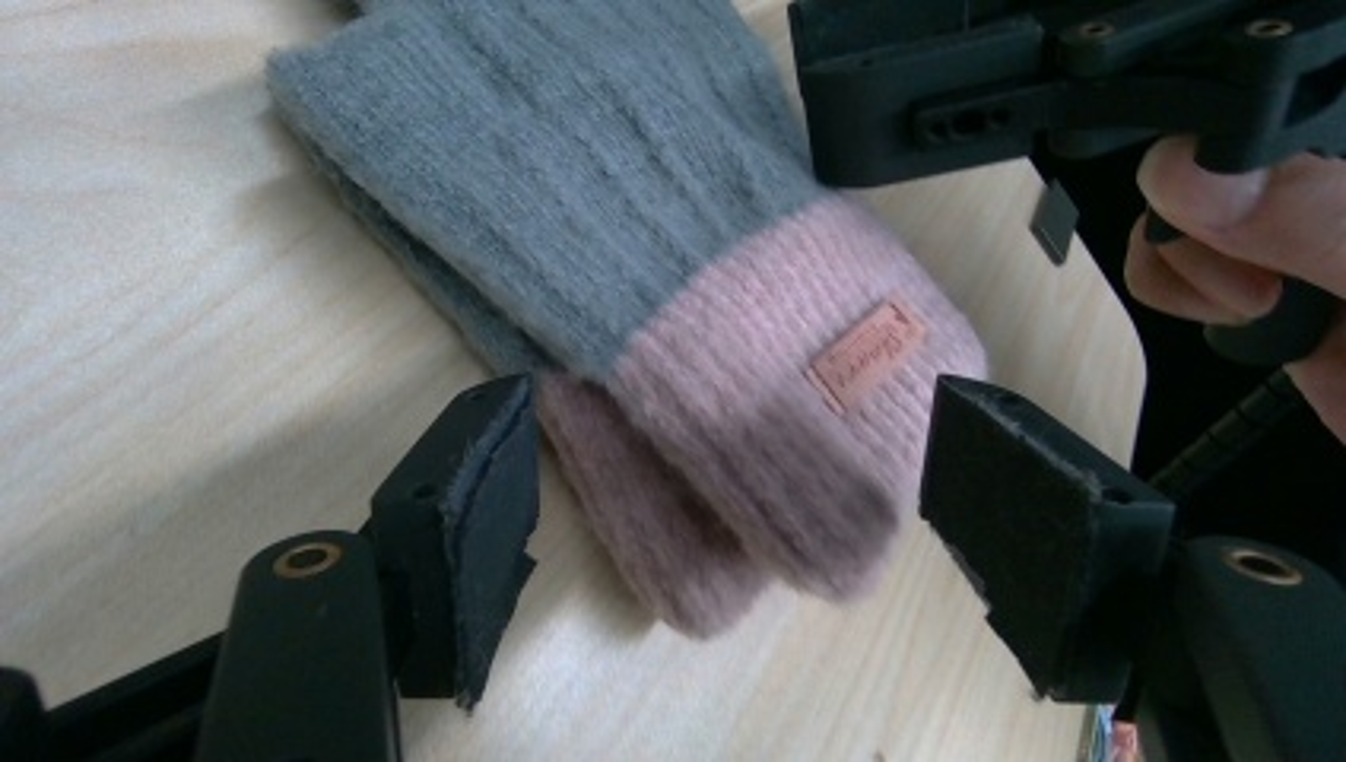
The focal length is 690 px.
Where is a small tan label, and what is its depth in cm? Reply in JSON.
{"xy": [868, 354], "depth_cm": 13.3}
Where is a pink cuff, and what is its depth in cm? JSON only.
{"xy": [763, 430], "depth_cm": 11.9}
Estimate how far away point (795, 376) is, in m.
0.125
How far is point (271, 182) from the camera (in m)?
0.110
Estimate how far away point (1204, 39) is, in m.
0.105
